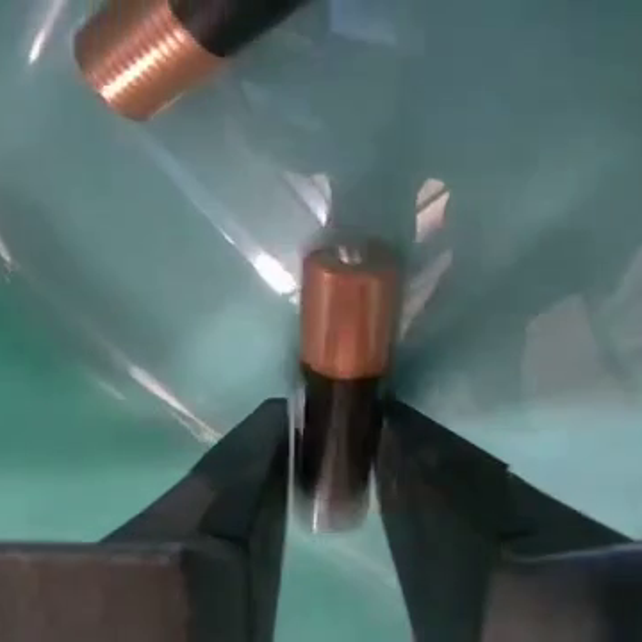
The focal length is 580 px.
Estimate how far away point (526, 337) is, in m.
0.096
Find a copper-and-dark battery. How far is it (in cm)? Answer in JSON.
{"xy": [350, 270], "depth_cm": 8.7}
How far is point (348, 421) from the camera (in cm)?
9.9
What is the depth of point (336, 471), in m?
0.105
